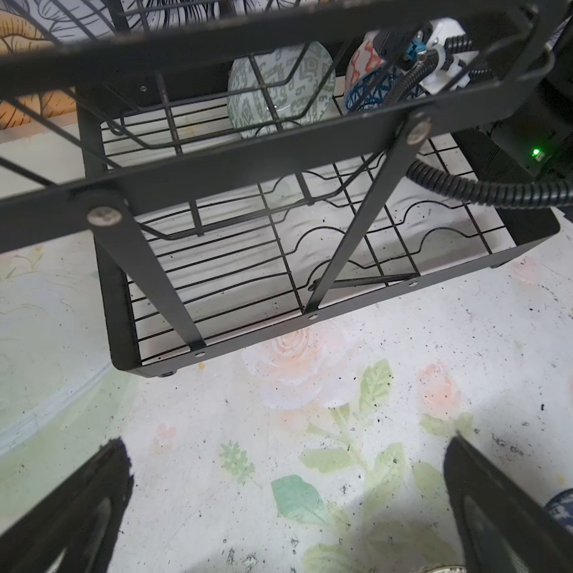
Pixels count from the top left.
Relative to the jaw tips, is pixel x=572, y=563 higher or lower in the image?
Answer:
Lower.
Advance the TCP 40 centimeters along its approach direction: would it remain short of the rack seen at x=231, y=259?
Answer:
No.
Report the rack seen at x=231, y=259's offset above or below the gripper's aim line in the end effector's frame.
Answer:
Down: 4.3 centimeters.
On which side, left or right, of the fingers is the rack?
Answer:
Left.
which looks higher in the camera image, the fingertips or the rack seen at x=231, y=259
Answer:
The rack seen at x=231, y=259.
